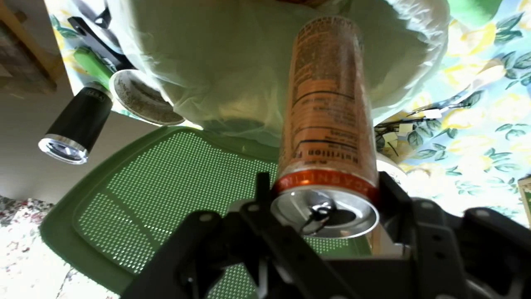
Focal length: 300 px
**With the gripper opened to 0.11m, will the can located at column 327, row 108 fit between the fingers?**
Yep.

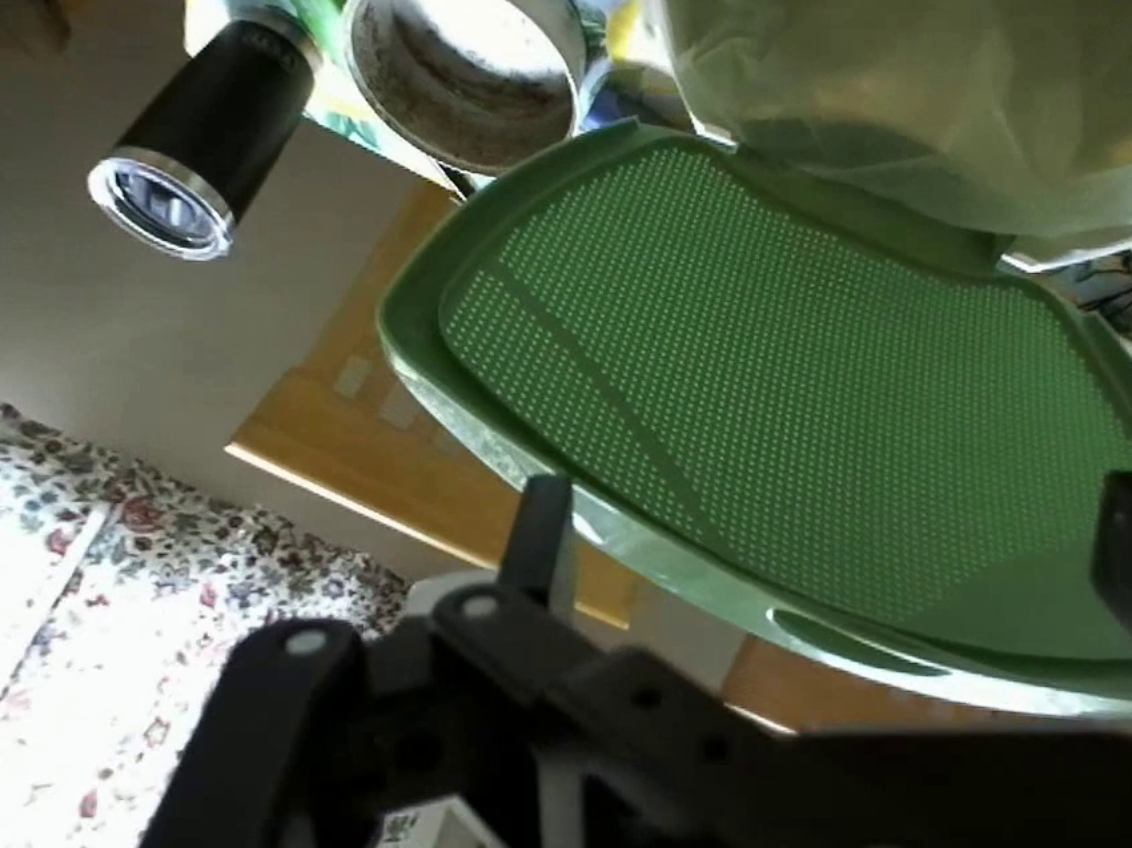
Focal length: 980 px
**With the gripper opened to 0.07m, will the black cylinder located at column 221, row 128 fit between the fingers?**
Nope.

